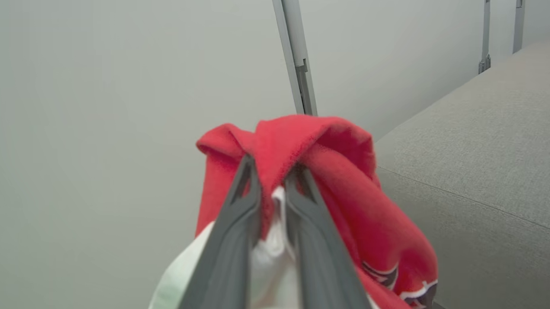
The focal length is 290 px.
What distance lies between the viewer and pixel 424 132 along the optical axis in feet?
1.82

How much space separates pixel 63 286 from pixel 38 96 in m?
0.34

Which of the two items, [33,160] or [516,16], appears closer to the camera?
[33,160]

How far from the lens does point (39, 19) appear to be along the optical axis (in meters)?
0.41

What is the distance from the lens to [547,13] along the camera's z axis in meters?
1.07

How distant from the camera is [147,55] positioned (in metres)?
0.52

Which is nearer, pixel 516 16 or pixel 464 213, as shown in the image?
pixel 464 213

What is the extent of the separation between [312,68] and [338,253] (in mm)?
741

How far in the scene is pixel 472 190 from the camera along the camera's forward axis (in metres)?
0.41

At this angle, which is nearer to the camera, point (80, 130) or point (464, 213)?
point (464, 213)

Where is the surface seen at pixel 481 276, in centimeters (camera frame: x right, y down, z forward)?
(29.1, 17.3, 40.3)

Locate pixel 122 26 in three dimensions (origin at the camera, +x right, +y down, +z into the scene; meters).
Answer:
(-0.257, -0.217, 0.481)

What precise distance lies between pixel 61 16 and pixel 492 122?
0.74m

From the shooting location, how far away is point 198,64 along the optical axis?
0.57 meters

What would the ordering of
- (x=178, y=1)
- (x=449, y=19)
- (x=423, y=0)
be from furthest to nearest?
(x=449, y=19), (x=423, y=0), (x=178, y=1)

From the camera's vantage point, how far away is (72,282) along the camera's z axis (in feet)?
1.75

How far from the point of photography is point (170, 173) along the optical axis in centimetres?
59.8

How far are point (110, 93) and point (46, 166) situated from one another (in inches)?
6.08

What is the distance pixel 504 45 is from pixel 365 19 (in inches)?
35.95

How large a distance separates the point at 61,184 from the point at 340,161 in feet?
1.79

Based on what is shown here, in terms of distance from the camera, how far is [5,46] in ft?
1.31

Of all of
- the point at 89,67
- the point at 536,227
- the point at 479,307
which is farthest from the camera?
the point at 89,67

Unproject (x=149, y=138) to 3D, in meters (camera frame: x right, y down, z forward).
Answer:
(-0.239, -0.032, 0.555)
